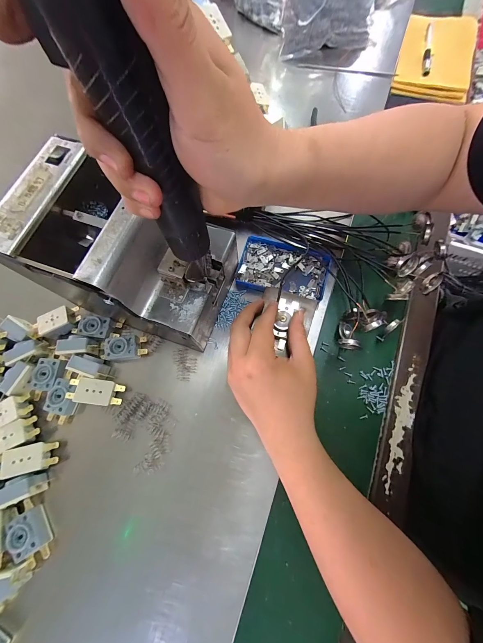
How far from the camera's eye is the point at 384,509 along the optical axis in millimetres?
270

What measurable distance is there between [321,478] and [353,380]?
0.445 feet

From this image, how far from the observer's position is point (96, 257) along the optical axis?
19.0 cm

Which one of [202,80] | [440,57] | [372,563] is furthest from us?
[440,57]

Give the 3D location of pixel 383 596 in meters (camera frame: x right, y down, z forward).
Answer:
(0.111, 0.216, 0.197)

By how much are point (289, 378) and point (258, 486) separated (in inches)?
4.87

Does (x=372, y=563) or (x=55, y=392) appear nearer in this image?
(x=372, y=563)

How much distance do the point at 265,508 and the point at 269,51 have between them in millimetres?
768

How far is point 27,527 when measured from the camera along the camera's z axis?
0.820 ft

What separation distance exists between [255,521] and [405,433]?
0.638 ft

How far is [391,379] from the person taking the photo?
31.4 cm

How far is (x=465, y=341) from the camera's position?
1.006 feet

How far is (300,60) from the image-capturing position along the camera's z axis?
1.584 ft

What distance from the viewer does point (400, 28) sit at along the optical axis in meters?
0.509

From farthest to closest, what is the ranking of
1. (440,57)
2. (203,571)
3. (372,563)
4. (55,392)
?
(440,57) → (55,392) → (203,571) → (372,563)

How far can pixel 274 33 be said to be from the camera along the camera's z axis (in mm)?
498

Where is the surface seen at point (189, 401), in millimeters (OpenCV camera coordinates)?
(-60, 93, 293)

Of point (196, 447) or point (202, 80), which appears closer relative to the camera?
point (202, 80)

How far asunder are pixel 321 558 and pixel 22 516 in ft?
0.961

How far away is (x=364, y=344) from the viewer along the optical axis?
1.085 ft

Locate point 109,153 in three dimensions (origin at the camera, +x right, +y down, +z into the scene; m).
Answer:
(-0.063, -0.080, 0.120)

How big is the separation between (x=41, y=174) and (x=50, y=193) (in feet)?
0.075

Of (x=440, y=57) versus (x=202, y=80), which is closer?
(x=202, y=80)
